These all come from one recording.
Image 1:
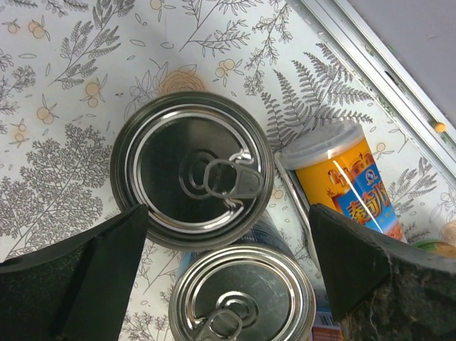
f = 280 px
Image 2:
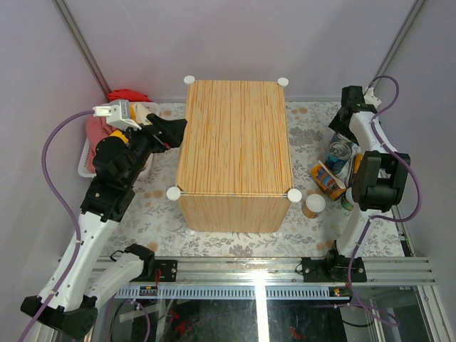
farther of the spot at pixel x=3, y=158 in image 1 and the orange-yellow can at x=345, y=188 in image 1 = the spot at pixel x=3, y=158 in image 1
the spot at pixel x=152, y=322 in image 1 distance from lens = 11.1 in
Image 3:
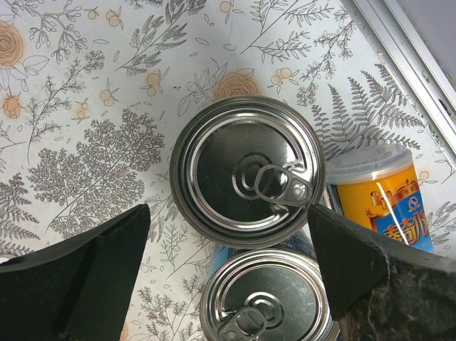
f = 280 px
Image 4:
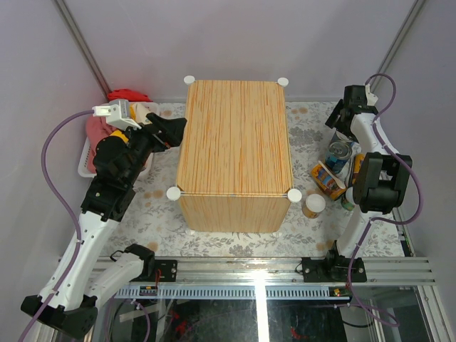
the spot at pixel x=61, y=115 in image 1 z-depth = 9.6 in
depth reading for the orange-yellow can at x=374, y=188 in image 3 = 7.7 in
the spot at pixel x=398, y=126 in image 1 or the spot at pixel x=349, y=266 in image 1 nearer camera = the spot at pixel x=349, y=266 in image 1
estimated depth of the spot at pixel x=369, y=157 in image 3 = 8.4 in
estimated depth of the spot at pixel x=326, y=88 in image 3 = 9.7 in
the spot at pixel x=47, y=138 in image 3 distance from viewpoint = 10.5 in
